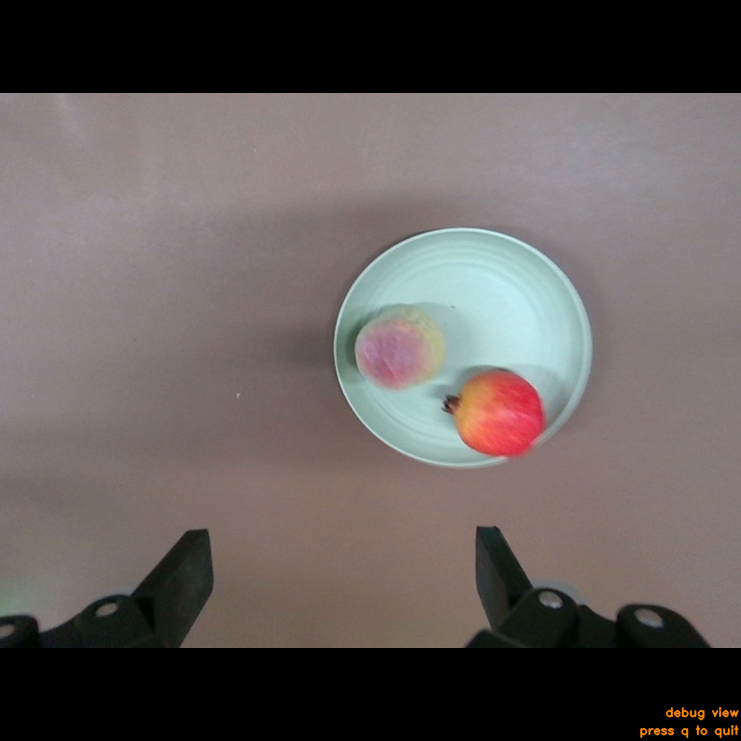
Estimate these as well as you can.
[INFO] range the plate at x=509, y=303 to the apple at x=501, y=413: 101 millimeters
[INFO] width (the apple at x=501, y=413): 77 millimeters
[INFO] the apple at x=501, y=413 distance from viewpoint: 368 millimeters
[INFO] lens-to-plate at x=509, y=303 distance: 397 millimeters
